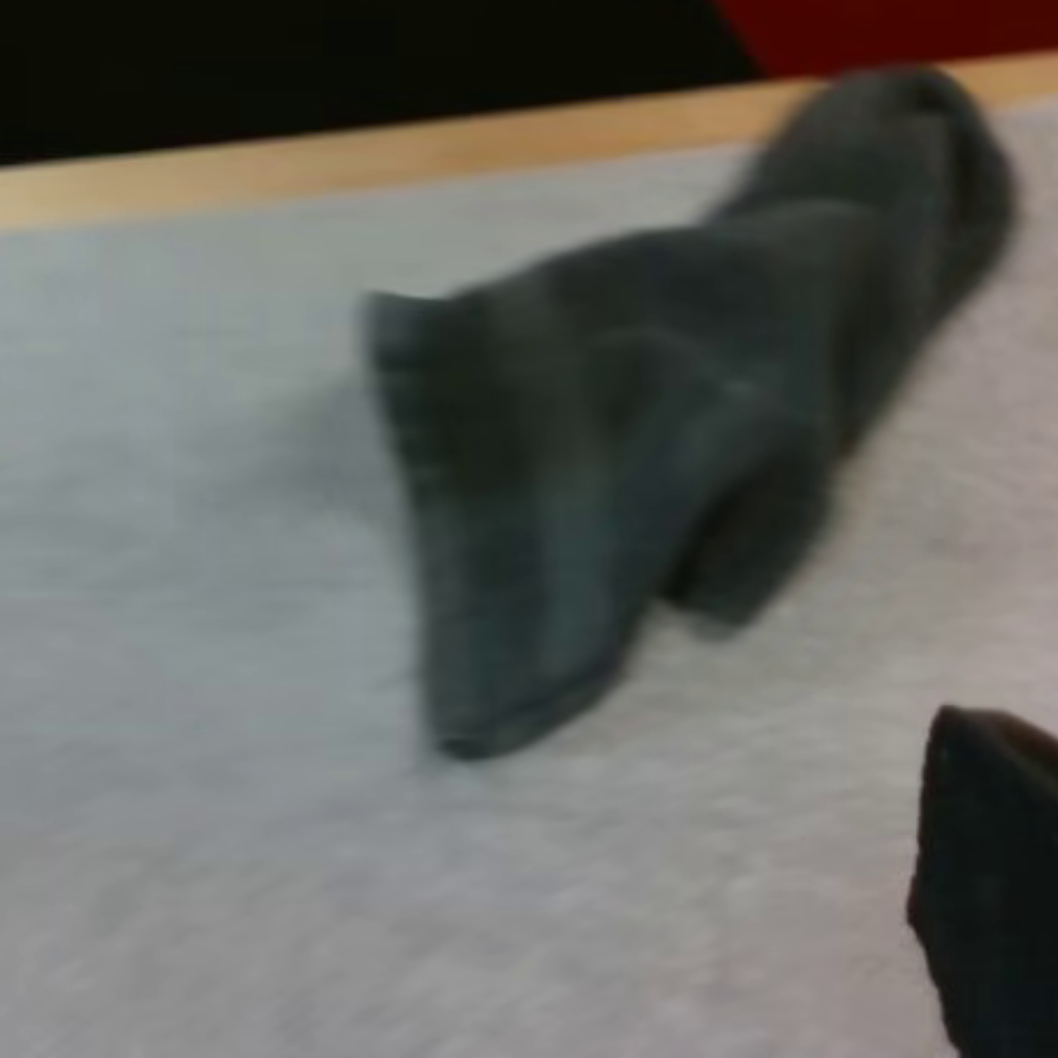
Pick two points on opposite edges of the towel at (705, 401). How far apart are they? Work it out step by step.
True size: about 20.9 cm
Edges: (412, 539), (996, 265)
Apparent size = sqrt((996 - 412)^2 + (539 - 265)^2) = 645 px
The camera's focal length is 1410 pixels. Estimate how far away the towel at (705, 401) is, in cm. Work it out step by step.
Depth = focal length * true size / apparent size = 1410 * 20.9 / 645 = 45.7 cm
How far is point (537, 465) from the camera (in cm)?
46.2
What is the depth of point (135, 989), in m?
0.429
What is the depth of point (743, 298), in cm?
44.4
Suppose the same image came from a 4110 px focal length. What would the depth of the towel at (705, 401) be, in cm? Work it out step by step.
Depth = focal length * true size / apparent size = 4110 * 20.9 / 645 = 133.2 cm
